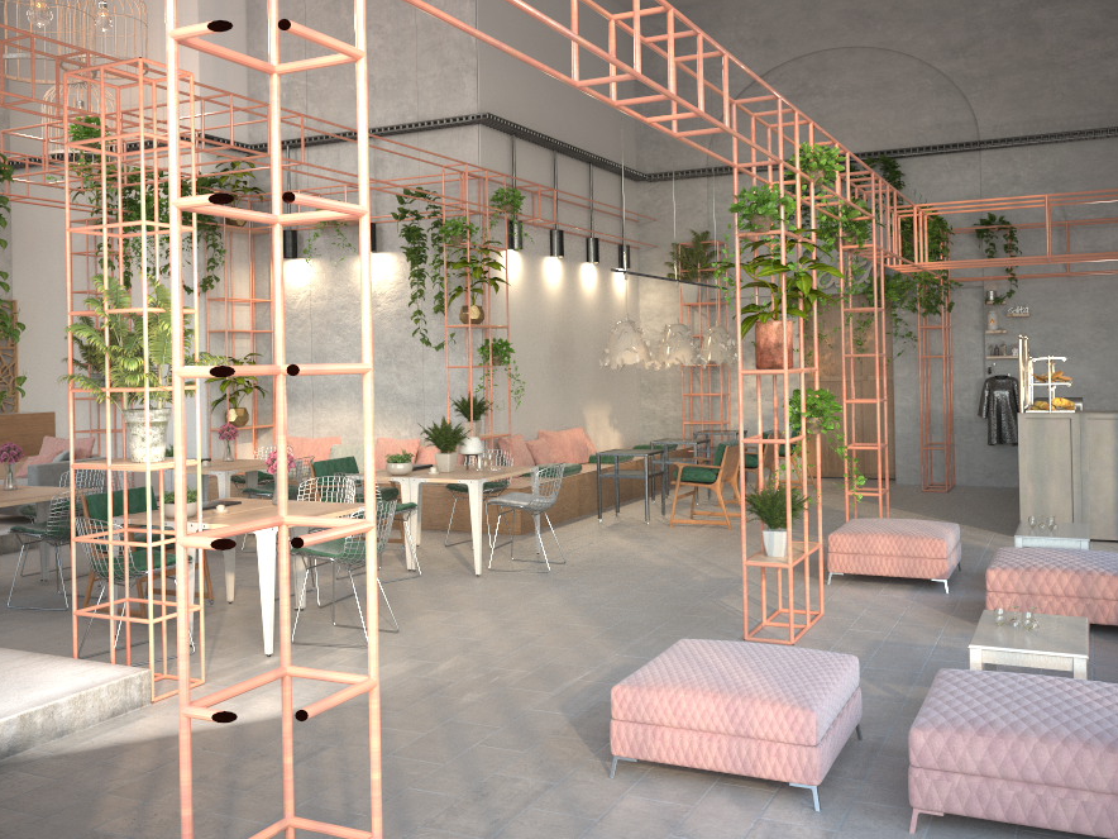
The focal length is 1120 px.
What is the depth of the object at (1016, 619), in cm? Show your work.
Edges: (995, 618), (1036, 619)
Actual size ≈ 21.0 cm
Apparent size = √((1036 - 995)² + (619 - 618)²) = 41 px
Distance from the camera = focal length × actual size / apparent size = 1120 × 21.0 / 41 = 573.7 cm
